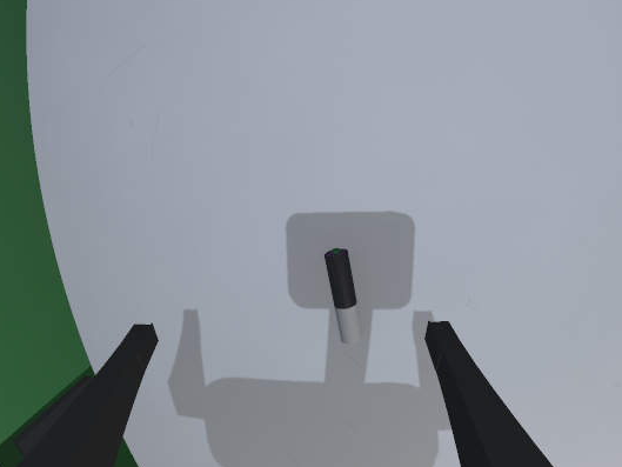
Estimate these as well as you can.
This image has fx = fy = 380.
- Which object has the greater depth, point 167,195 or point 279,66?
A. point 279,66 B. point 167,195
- B. point 167,195
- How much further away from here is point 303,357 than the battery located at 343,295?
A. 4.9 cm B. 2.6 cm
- B. 2.6 cm
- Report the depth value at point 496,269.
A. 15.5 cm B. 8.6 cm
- A. 15.5 cm
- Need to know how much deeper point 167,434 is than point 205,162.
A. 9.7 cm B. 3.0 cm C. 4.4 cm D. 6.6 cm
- D. 6.6 cm
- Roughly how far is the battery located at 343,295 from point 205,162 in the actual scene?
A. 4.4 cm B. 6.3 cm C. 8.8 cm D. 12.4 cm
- C. 8.8 cm
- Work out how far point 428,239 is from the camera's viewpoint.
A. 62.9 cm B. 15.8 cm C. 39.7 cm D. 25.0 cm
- B. 15.8 cm
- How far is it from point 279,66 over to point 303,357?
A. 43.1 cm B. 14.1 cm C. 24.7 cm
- B. 14.1 cm
